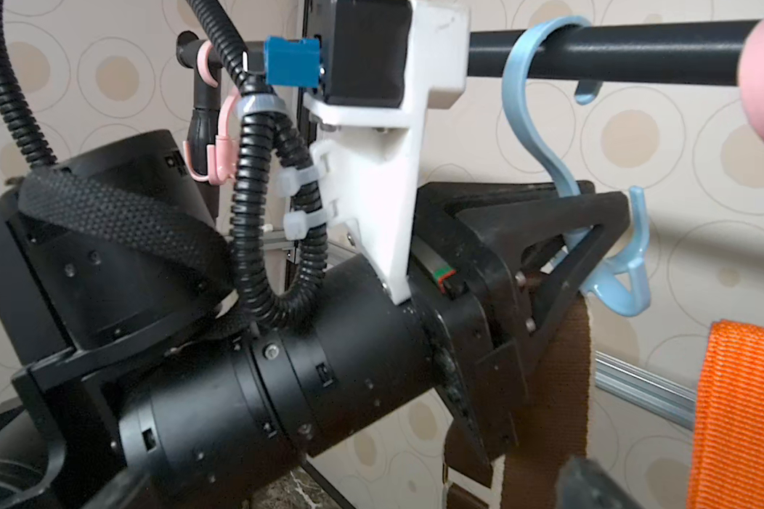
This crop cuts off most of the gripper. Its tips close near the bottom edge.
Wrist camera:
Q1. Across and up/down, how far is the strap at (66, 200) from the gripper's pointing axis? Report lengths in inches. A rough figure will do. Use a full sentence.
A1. It's 3 inches left and 1 inch up in the gripper's frame.

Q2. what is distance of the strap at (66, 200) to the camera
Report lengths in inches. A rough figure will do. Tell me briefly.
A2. I'd say 5 inches.

